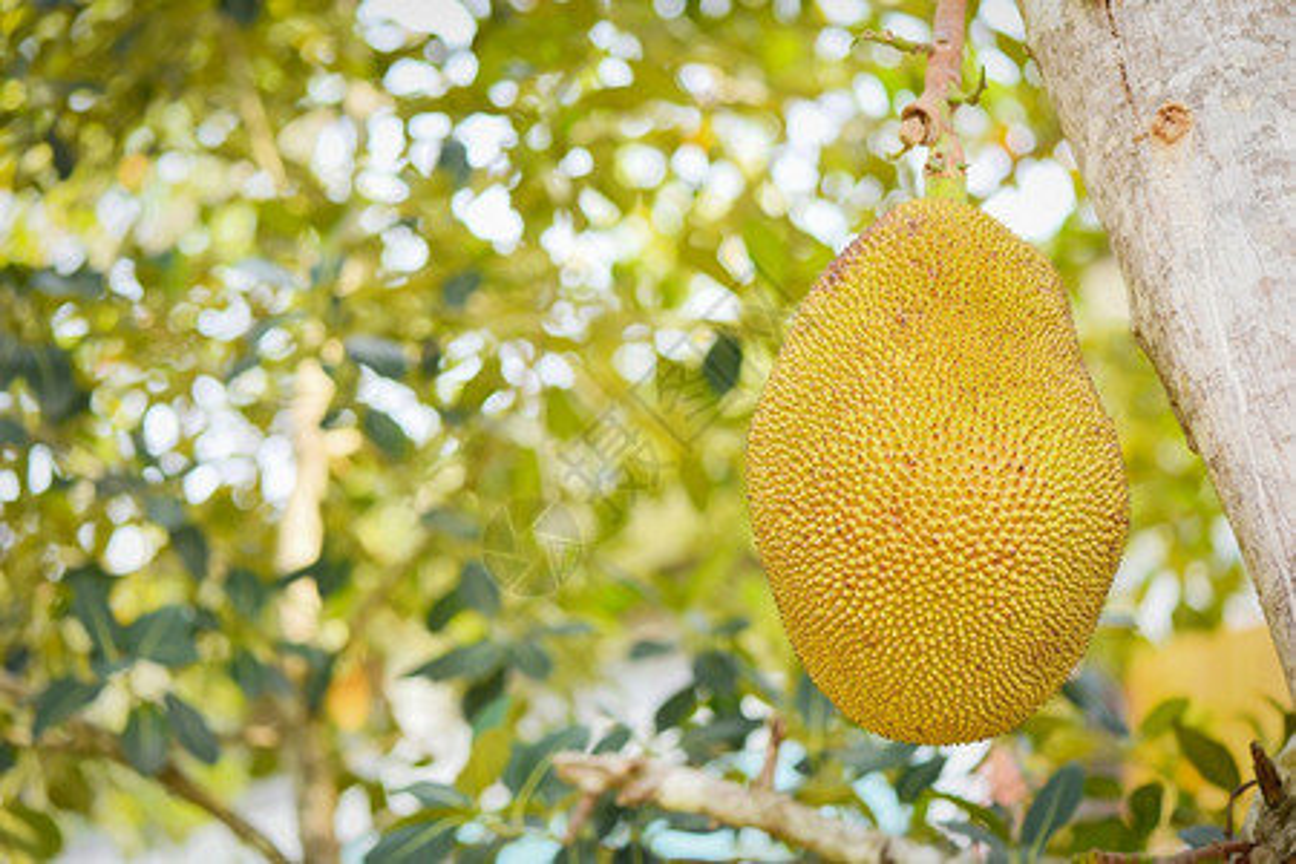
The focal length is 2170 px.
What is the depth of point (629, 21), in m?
2.213
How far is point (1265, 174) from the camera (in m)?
1.376
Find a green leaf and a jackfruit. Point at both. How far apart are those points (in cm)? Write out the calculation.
Green leaf: pixel (462, 663), depth ≈ 215.4 cm
Jackfruit: pixel (937, 482), depth ≈ 151.7 cm
Gap across the image ≈ 43.3 cm
Depth gap = 215.4 - 151.7 = 63.7 cm
Straight-line distance = √(gap across the image² + depth gap²) = √(43.3² + 63.7²) = 77.0 cm
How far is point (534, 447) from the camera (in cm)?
232.8
